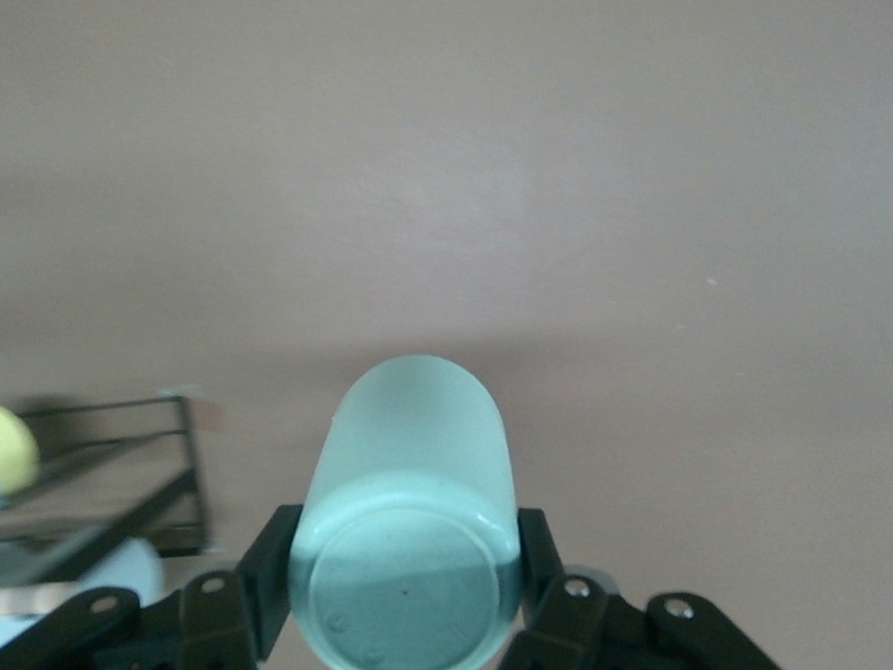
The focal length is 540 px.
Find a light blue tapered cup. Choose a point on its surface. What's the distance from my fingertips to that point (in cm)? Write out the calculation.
Where the fingertips would meet: at (414, 533), depth ≈ 16.4 cm
Light blue tapered cup: at (405, 571), depth ≈ 12.2 cm
Forward = object depth - fingertip depth = 12.2 - 16.4 = -4.2 cm
Right of the fingertips ≈ 0.1 cm
Down from the fingertips ≈ -0.7 cm
Straight-line distance = √(forward² + right² + down²) = √((-4.2)² + 0.1² + (-0.7)²) = 4.3 cm
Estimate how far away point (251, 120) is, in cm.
40.6
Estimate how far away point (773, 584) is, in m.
0.457
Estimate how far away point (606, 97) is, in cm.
40.6
